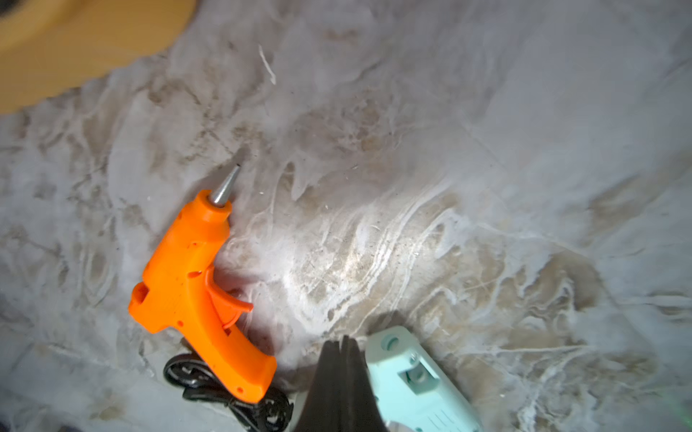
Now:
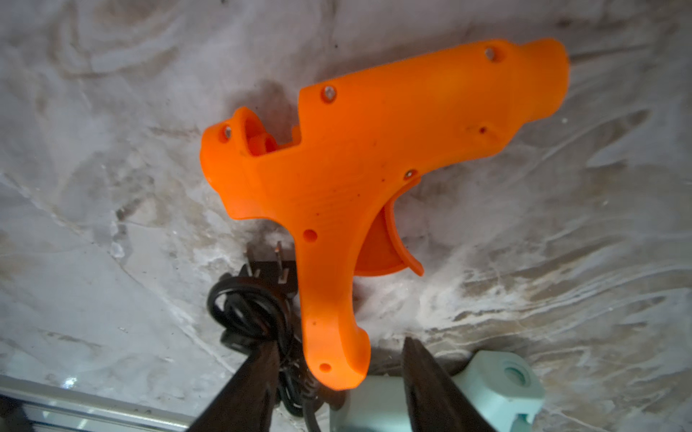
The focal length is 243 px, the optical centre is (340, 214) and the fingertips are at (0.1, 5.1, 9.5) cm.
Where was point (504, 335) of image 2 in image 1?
[372, 312]
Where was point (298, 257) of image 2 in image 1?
[185, 336]
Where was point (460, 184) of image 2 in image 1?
[250, 249]
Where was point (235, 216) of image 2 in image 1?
[154, 331]
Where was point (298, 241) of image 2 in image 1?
[179, 328]
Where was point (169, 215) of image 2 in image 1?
[156, 342]
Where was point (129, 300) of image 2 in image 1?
[171, 399]
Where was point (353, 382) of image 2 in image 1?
[259, 393]
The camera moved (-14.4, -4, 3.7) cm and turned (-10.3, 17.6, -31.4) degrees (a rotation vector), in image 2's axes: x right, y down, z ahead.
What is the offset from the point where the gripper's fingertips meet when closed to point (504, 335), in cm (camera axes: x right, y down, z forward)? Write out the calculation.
Same point in image 1: (372, 312)
Lens distortion: small
Without the rotation = (372, 312) rotated by (10.3, -17.6, 31.4) degrees = (257, 251)
Shift in x = 257 - 504 = -247 px
Pixels from centre = 257 - 340 = -83 px
Depth = (focal length * move right - pixels from centre * move ahead) / shift = (243 * (-14.4) - (-83) * 3.7) / (-247) = (-3499.2 - (-307.1)) / (-247) = -3192.1 / (-247) = 12.9 cm
Right of the camera ≈ 8.7 cm
Down from the camera ≈ 6.0 cm
Offset = (right, down, depth) - fingertips = (8.7, 6.0, 12.9) - (0.1, 5.1, 9.5) = (8.6, 0.9, 3.4) cm
Between the fingers? no
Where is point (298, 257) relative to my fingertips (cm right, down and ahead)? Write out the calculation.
Same point in image 1: (185, 336)
Lens distortion: small
Without the rotation = (185, 336) rotated by (10.3, -17.6, 31.4) degrees = (17, 171)
Shift in x = 17 - 298 = -281 px
Pixels from centre = 17 - 340 = -323 px
Depth = (focal length * move right - pixels from centre * move ahead) / shift = (243 * (-14.4) - (-323) * 3.7) / (-281) = (-3499.2 - (-1195.1)) / (-281) = -2304.1 / (-281) = 8.2 cm
Right of the camera = (x - centre x) * depth / focal length = (298 - 340) * 8.2 / 243 = -1.4 cm
Down from the camera = (y - centre y) * depth / focal length = (257 - 214) * 8.2 / 243 = 1.5 cm
Offset = (right, down, depth) - fingertips = (-1.4, 1.5, 8.2) - (0.1, 5.1, 9.5) = (-1.5, -3.6, -1.3) cm
Between the fingers? no
